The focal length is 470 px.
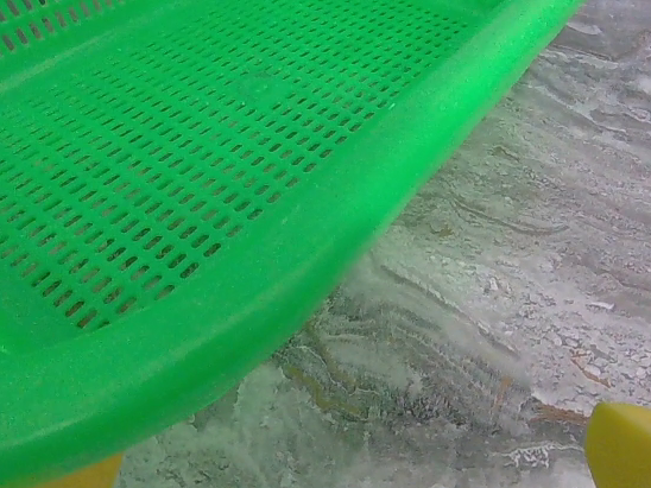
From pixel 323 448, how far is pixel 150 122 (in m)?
0.167

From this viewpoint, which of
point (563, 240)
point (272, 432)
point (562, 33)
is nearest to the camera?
point (272, 432)

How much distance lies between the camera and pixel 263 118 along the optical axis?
229 millimetres

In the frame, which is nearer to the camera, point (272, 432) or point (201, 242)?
point (272, 432)

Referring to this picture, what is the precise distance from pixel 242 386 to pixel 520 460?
9.0 cm

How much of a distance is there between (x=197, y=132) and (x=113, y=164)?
40 mm

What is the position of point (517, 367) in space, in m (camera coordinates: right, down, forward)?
(0.066, 0.042, 0.156)

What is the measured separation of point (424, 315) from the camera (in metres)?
0.168

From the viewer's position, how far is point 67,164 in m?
0.206

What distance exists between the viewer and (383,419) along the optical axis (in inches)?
5.71

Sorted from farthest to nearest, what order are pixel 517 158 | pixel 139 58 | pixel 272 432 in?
pixel 139 58 → pixel 517 158 → pixel 272 432

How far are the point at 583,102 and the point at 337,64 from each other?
0.137m

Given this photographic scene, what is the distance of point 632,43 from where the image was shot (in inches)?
11.45

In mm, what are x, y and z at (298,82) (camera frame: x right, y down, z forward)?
(-14, -84, 246)

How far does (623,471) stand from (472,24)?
27.4 centimetres

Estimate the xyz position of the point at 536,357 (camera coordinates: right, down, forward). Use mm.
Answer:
(73, 40, 158)

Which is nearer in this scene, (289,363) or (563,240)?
(289,363)

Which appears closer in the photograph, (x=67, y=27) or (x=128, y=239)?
(x=128, y=239)

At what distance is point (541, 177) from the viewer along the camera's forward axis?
213 millimetres

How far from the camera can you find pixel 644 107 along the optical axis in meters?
0.249

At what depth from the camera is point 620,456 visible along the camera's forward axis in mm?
80

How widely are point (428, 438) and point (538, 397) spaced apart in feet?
0.133

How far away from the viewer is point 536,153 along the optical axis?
0.224 m
